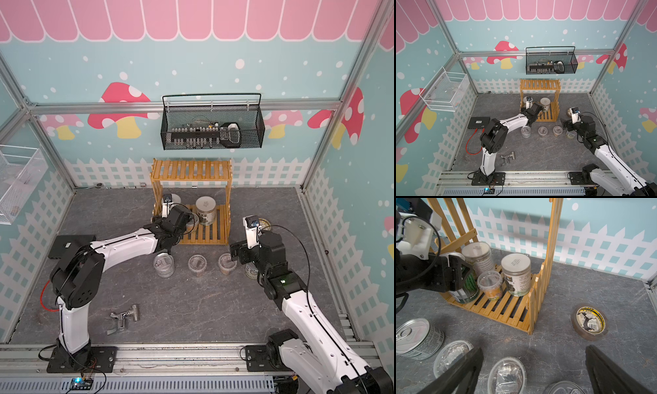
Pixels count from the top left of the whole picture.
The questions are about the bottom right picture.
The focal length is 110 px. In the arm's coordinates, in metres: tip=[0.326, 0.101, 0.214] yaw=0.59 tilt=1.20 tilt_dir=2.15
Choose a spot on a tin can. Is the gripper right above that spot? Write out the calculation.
Tin can: at (468, 292)
Going straight down, the gripper lands at: (531, 382)
Gap right in the picture ≈ -0.188 m
Gap up in the picture ≈ 0.185 m
Picture right, in the arm's axes = (cos(yaw), sin(yaw)) = (cos(0.59), sin(0.59)) = (0.831, 0.556)
Picture up, in the arm's axes = (-sin(yaw), cos(yaw)) = (-0.556, 0.831)
Move = gap right · picture right + gap up · picture up = -0.188 · (0.831, 0.556) + 0.185 · (-0.556, 0.831) = (-0.259, 0.049) m
Goal = tip + move = (0.326, 0.101) + (-0.259, 0.049) = (0.067, 0.150) m
Distance to move = √((-0.259)² + 0.049²) = 0.264 m
Lined up (within 0.02 m)? 0.264 ≥ 0.02, so no
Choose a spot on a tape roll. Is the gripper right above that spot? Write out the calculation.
Tape roll: at (589, 322)
Going straight down, the gripper lands at: (531, 382)
Gap right in the picture ≈ 0.164 m
Gap up in the picture ≈ 0.131 m
Picture right, in the arm's axes = (cos(yaw), sin(yaw)) = (cos(0.59), sin(0.59)) = (0.831, 0.556)
Picture up, in the arm's axes = (-sin(yaw), cos(yaw)) = (-0.556, 0.831)
Move = gap right · picture right + gap up · picture up = 0.164 · (0.831, 0.556) + 0.131 · (-0.556, 0.831) = (0.063, 0.200) m
Goal = tip + move = (0.326, 0.101) + (0.063, 0.200) = (0.389, 0.301) m
Distance to move = √(0.063² + 0.200²) = 0.210 m
Lined up (within 0.02 m)? 0.210 ≥ 0.02, so no
